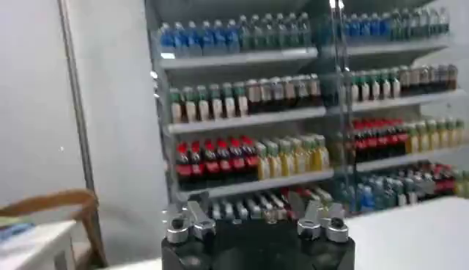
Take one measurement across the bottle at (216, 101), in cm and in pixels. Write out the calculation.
Physical span ≈ 19.3 cm
Edges: (216, 83), (217, 119)
Span in the image = √((217 − 216)² + (119 − 83)²) = 36 px
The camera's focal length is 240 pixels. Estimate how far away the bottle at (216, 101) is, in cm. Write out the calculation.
Depth = focal length × physical span / span in the image = 240 × 19.3 / 36 = 128.7 cm
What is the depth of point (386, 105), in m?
1.456
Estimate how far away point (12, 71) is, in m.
1.621
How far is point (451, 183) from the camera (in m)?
1.574
